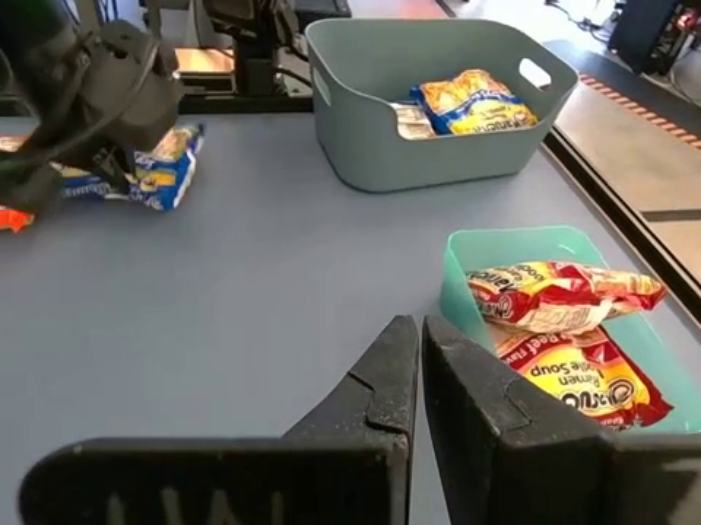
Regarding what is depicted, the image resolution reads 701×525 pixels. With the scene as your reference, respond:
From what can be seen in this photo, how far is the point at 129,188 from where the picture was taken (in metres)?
0.44

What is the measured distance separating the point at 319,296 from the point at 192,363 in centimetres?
11.2

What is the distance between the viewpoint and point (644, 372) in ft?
1.07

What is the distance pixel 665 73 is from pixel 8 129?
3947 mm

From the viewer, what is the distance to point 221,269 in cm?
41.7

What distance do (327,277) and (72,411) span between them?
207 millimetres

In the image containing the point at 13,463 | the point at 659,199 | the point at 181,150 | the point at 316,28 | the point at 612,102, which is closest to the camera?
the point at 13,463

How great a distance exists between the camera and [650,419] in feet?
1.02

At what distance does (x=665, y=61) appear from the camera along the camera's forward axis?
3217 mm

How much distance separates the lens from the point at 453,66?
634mm

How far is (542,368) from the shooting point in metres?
0.32

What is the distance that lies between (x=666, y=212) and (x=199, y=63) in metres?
2.15

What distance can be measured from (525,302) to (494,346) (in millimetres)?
42

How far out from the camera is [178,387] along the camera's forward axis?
337 millimetres

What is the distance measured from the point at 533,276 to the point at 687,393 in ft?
0.40

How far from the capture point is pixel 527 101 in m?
0.57

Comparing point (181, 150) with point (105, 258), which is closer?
point (105, 258)

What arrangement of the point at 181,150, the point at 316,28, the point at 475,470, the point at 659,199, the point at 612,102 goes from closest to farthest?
the point at 475,470
the point at 181,150
the point at 316,28
the point at 659,199
the point at 612,102

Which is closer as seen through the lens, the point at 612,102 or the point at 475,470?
the point at 475,470

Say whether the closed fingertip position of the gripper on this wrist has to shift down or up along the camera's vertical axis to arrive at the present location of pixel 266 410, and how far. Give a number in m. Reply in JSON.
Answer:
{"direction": "down", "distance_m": 0.082}

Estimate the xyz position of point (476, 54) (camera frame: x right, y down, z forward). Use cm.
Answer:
(16.8, -27.6, 62.4)

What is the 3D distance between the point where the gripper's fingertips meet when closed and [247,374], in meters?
0.27

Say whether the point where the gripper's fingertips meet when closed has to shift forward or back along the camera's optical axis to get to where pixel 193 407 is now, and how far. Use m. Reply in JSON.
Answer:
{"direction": "forward", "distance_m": 0.220}

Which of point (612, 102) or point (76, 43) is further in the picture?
point (612, 102)

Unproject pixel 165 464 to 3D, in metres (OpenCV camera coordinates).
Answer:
(-0.014, 0.015, 0.036)

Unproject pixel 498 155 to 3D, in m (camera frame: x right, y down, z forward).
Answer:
(0.165, -0.119, 0.523)

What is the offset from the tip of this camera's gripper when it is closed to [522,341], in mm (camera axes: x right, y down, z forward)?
(103, 38, 223)
